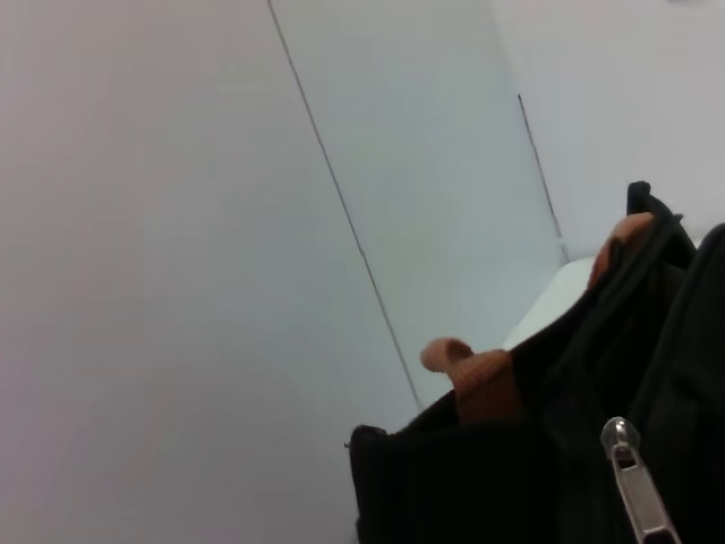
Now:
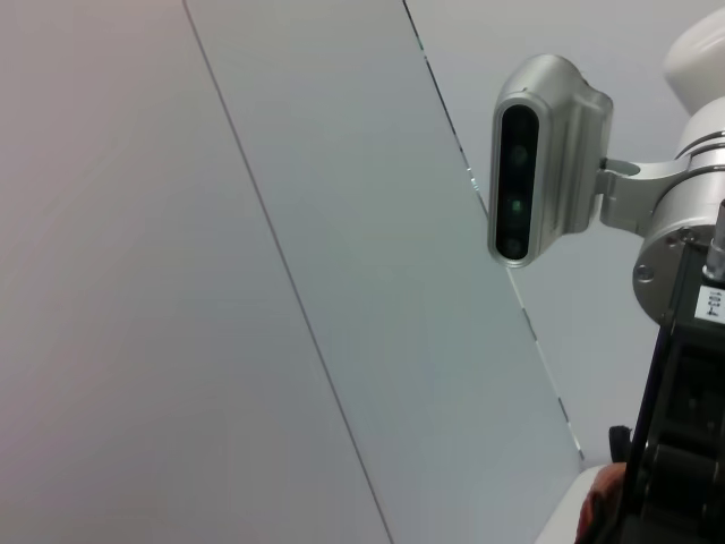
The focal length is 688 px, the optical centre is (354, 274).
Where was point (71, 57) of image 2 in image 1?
out of view
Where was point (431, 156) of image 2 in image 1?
out of view
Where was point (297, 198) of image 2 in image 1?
out of view
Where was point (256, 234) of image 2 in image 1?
out of view
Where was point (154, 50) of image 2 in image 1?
out of view
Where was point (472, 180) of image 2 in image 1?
out of view
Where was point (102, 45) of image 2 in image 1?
out of view
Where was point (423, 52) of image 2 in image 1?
out of view
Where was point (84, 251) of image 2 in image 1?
out of view
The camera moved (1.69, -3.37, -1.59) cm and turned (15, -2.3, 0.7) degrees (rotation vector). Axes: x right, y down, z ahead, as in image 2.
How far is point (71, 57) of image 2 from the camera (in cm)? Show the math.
In image 1: out of view, so can't triangulate
Depth by eye ≈ 45.5 cm
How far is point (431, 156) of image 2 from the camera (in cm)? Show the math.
In image 1: out of view, so can't triangulate
Depth by eye ≈ 82.2 cm
